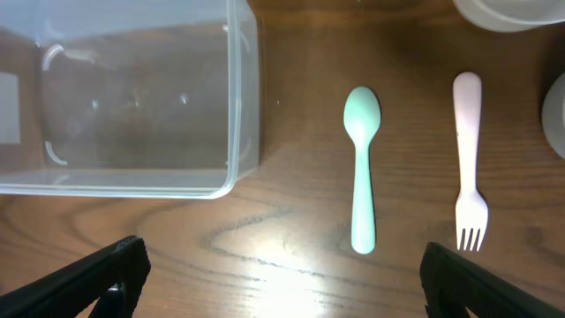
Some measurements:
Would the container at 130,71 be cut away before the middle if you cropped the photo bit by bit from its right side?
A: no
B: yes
A
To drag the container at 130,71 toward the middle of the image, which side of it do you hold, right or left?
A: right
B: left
A
